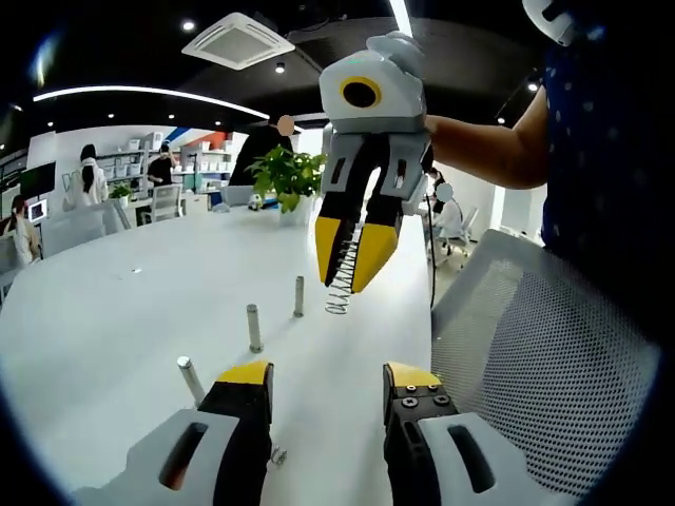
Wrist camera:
**Is the spot at pixel <413, 196> nearer to the point the photo was taken from than the spot at pixel <503, 200>? Answer in JSON.**
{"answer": true}

**Is the spot at pixel <204, 302> nearer to the point the photo was taken from than the spot at pixel <341, 233>? Answer in JSON.**
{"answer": false}

**Is the spot at pixel <204, 339> nearer to the point the photo was taken from than the spot at pixel <208, 399>? Answer in JSON.**
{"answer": false}

**How far does the spot at pixel <285, 192> lie from the point of view of this shot in centimetres? A rough figure will do. Answer in JSON.**
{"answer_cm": 81}

**Estimate the true distance between the spot at pixel <413, 196> and the spot at pixel <204, 339>. [centimetres] A rough figure will do. Answer in JSON.**
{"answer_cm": 27}

**I'm wondering how far the spot at pixel <503, 200> is from the spot at pixel <285, 192>. [centimetres] A rough figure will do. Answer in JSON.**
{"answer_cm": 433}

